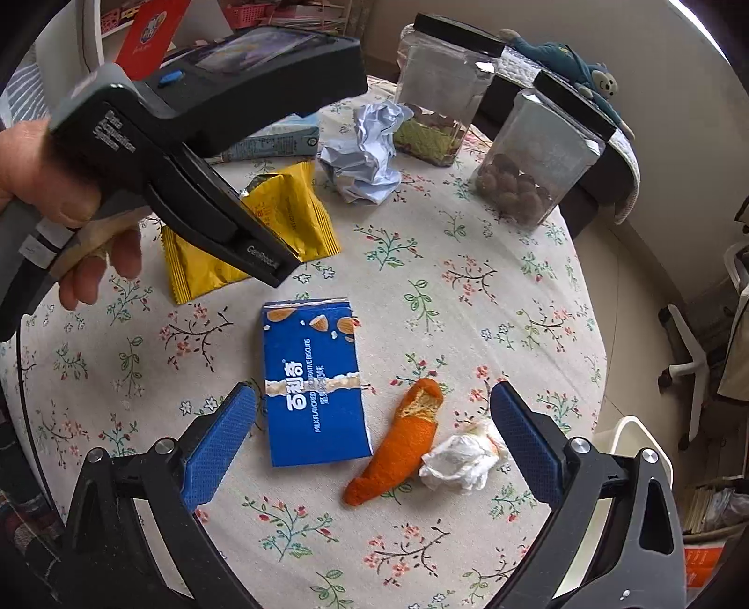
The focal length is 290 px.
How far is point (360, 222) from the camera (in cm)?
23.2
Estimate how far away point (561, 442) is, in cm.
6.8
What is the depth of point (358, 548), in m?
0.127
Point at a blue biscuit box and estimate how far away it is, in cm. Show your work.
Position in the image: (313, 392)
Edge pixels: (265, 385), (359, 376)
Span in pixels = √((359 - 265)² + (385 - 376)²) = 94 px
True span ≈ 5.2 cm
Depth = focal length × true span / span in pixels = 290 × 5.2 / 94 = 16.0 cm
